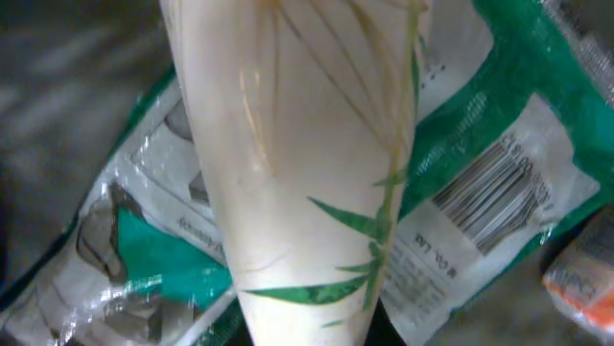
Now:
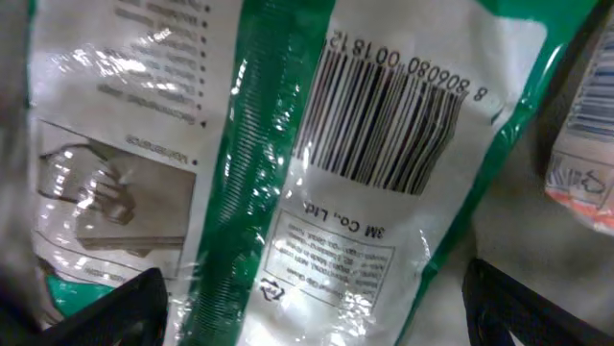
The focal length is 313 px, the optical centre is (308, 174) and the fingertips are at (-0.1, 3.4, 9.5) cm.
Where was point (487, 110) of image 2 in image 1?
[542, 217]
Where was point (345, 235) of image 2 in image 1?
[433, 269]
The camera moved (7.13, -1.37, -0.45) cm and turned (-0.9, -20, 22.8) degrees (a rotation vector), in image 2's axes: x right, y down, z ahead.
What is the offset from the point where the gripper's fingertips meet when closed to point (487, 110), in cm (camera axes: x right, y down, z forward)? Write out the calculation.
In image 1: (542, 217)
Lens distortion: small
Without the rotation = (542, 217) rotated by (0.9, 20, -22.8) degrees = (780, 65)
Parallax in x = 780 - 487 = 293 px
Pixels from centre = 780 - 308 = 472 px
Depth = (focal length × move right - pixels from centre × move ahead) / parallax = (313 × 7.13 - 472 × (-0.45)) / 293 = (2231.69 - (-212.4)) / 293 = 2444.09 / 293 = 8.3 cm
Right of the camera = (x - centre x) × depth / focal length = (487 - 308) × 8.3 / 313 = 4.7 cm
Down from the camera = (y - centre y) × depth / focal length = (110 - 174) × 8.3 / 313 = -1.7 cm
Offset = (right, down, depth) - fingertips = (4.7, -1.7, 8.3) - (-0.1, 3.4, 9.5) = (4.8, -5.1, -1.2) cm
Would closing now pinch that exact spot? no
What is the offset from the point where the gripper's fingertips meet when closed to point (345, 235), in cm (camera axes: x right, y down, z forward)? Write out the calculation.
In image 1: (433, 269)
Lens distortion: small
Without the rotation = (433, 269) rotated by (0.9, 20, -22.8) degrees = (621, 192)
Parallax in x = 621 - 345 = 276 px
Pixels from centre = 621 - 308 = 313 px
Depth = (focal length × move right - pixels from centre × move ahead) / parallax = (313 × 7.13 - 313 × (-0.45)) / 276 = (2231.69 - (-140.85)) / 276 = 2372.54 / 276 = 8.6 cm
Right of the camera = (x - centre x) × depth / focal length = (345 - 308) × 8.6 / 313 = 1.0 cm
Down from the camera = (y - centre y) × depth / focal length = (235 - 174) × 8.6 / 313 = 1.7 cm
Offset = (right, down, depth) - fingertips = (1.0, 1.7, 8.6) - (-0.1, 3.4, 9.5) = (1.1, -1.7, -0.9) cm
Would closing now pinch that exact spot? no
